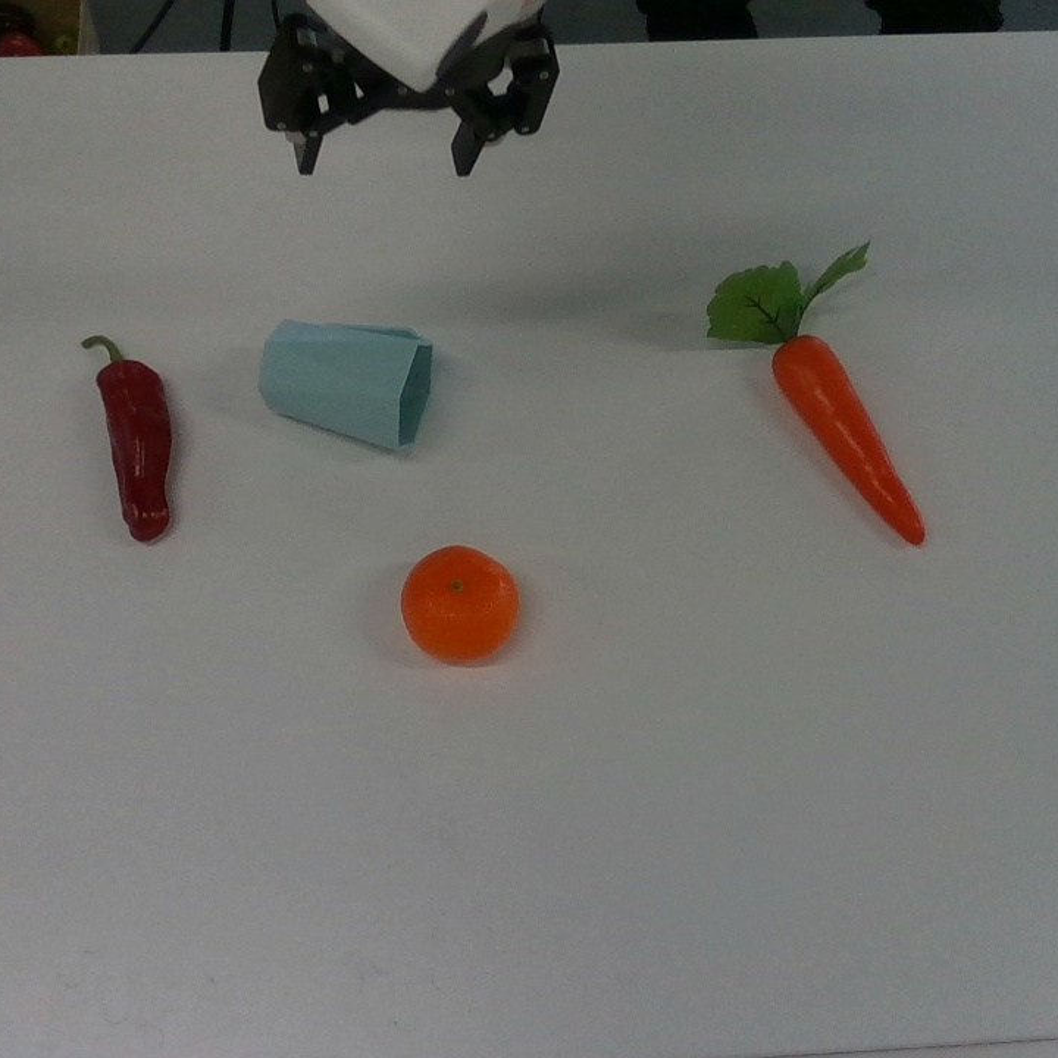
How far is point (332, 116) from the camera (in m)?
0.686
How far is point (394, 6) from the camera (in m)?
0.544
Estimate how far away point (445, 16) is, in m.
0.548
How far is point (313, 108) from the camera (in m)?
0.693
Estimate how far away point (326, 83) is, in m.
0.685
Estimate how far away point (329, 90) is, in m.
0.683
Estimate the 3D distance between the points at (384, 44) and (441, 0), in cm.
3.1
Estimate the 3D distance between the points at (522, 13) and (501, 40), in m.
0.030
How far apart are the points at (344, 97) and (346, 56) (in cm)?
3.4
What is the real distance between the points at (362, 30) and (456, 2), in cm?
4.1
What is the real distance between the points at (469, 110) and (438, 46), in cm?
14.8
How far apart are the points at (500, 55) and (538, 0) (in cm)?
4.8
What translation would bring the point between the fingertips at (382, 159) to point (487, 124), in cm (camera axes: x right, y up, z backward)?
6.1, 0.9, 3.6
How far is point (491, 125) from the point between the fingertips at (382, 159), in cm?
7.2
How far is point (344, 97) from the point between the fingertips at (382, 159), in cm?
7.3
